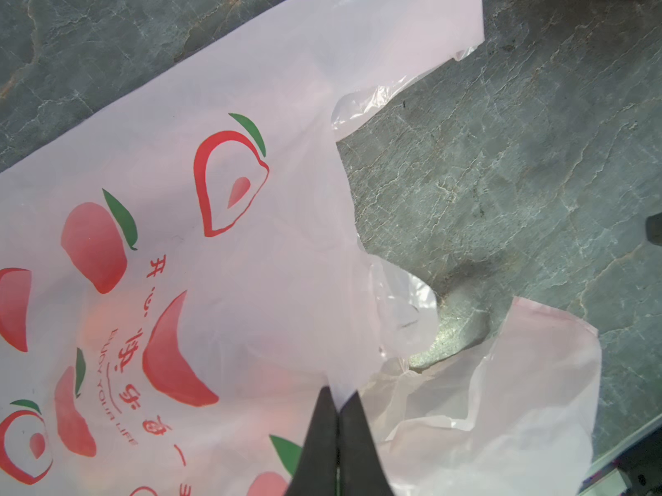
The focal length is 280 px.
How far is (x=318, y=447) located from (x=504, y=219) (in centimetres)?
25.7

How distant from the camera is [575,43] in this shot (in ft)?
0.85

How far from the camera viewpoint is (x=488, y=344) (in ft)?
0.85

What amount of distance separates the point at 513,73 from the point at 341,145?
0.17 m

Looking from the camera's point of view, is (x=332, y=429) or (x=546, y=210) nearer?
(x=332, y=429)

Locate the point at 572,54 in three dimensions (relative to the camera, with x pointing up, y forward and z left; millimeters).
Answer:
(170, 259, -226)

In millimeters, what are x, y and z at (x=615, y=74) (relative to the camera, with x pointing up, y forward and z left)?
(154, 262, -269)

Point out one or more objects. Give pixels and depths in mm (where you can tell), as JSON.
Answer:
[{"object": "plastic bag", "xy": [274, 257]}, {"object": "table", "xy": [532, 172], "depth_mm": 257}]

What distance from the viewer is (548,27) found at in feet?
0.84

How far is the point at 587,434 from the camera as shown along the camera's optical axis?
0.852ft

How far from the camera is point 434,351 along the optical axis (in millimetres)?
252

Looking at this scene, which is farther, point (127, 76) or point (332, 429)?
point (127, 76)

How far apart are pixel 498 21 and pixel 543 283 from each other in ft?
0.76

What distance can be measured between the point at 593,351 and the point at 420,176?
228 mm

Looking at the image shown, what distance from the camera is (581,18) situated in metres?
0.26

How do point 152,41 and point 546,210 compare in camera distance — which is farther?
point 546,210

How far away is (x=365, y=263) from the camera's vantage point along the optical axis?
0.25 m

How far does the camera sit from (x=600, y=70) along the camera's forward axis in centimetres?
26.1
